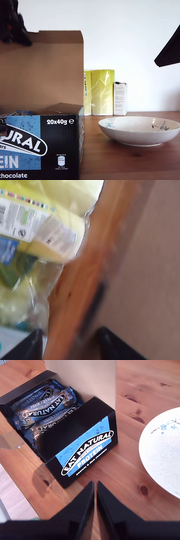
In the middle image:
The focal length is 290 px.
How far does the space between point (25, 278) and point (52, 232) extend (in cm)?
11.0

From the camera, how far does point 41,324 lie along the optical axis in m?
0.570

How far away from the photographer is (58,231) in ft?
1.734

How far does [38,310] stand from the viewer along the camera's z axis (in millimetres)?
565

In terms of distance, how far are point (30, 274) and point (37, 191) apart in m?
0.163

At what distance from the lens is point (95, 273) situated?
518mm

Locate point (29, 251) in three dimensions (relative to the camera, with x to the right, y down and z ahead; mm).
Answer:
(-113, -36, 535)

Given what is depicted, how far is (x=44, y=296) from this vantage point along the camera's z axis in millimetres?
565

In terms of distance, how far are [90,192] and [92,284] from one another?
0.183 m

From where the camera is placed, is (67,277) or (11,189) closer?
(11,189)

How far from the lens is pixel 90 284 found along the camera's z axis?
0.521 metres

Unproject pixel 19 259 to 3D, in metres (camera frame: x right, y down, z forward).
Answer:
(-0.128, -0.019, 0.522)

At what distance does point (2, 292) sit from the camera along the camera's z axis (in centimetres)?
54.4

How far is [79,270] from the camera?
0.562 m

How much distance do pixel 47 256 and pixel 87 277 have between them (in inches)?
3.69

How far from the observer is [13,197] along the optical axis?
0.471 meters

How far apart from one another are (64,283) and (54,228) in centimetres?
12.4

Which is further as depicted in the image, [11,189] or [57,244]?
[57,244]

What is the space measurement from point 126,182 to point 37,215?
0.556 ft

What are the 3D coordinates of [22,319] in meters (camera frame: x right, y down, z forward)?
(-0.133, 0.099, 0.565)
